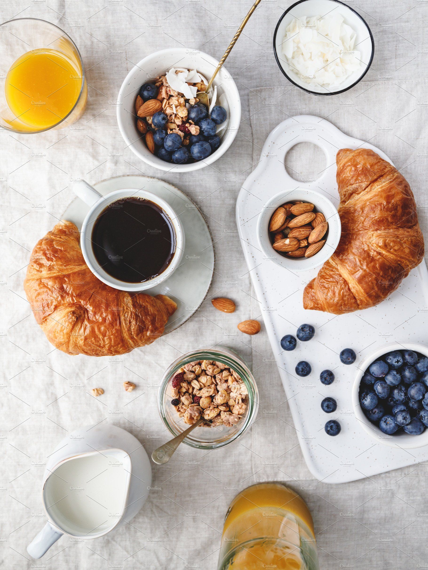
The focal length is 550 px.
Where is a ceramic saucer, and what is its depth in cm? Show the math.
Location: (195, 246)
Opposite edges: (118, 177), (206, 293)
Size in the image = sqrt((206 - 118)**2 + (293 - 177)**2) = 146 px
Physical size ~ 13.4 cm
Depth = focal length * physical size / size in the image = 550 * 13.4 / 146 = 50.5 cm
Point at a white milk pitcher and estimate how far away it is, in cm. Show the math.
Location: (92, 485)
Opposite edges: (32, 557), (133, 436)
Size in the image = sqrt((133 - 32)**2 + (557 - 436)**2) = 158 px
Physical size ~ 13.8 cm
Depth = focal length * physical size / size in the image = 550 * 13.8 / 158 = 48.0 cm
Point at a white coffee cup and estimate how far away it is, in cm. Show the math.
Location: (93, 216)
Opposite edges: (73, 188), (170, 275)
Size in the image = sqrt((170 - 73)**2 + (275 - 188)**2) = 130 px
Physical size ~ 10.7 cm
Depth = focal length * physical size / size in the image = 550 * 10.7 / 130 = 45.3 cm
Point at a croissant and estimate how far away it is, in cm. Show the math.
Location: (87, 301)
Opposite edges: (29, 261), (148, 344)
Size in the image = sqrt((148 - 29)**2 + (344 - 261)**2) = 145 px
Physical size ~ 12.3 cm
Depth = focal length * physical size / size in the image = 550 * 12.3 / 145 = 46.7 cm
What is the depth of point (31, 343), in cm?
53.3
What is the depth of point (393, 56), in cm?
51.9
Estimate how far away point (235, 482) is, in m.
0.532
